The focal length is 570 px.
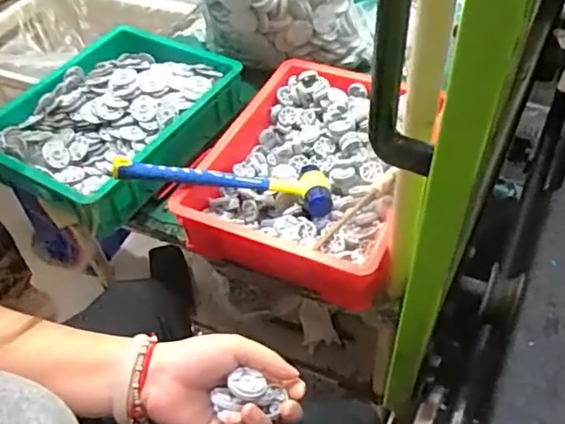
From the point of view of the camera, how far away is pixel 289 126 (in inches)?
32.93

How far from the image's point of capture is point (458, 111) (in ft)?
0.94

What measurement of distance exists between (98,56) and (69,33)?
0.57 m

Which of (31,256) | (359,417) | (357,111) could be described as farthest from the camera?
(31,256)

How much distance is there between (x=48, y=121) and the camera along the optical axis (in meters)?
0.88

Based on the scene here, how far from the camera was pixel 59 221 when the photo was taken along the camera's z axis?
828mm

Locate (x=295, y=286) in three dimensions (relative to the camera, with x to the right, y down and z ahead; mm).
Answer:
(16, 94, 710)

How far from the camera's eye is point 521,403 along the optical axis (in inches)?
21.60

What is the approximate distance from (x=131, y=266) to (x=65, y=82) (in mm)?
368

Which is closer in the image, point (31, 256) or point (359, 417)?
point (359, 417)

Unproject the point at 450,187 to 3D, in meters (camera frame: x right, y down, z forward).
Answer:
(0.097, -0.014, 0.327)

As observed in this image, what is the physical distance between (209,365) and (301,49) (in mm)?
607

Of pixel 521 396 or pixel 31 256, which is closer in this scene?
pixel 521 396

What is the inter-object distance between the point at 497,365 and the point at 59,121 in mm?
705

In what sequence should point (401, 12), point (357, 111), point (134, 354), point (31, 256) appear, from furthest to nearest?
point (31, 256) → point (357, 111) → point (134, 354) → point (401, 12)

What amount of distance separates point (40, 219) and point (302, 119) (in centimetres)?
111.7

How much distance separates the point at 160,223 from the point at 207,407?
393 millimetres

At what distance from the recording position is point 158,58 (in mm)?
963

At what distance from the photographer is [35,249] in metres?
1.76

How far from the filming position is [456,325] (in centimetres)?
50.6

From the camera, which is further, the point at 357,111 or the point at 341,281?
the point at 357,111

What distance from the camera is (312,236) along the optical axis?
696mm

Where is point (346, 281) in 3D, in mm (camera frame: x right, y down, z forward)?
(72, 77, 631)
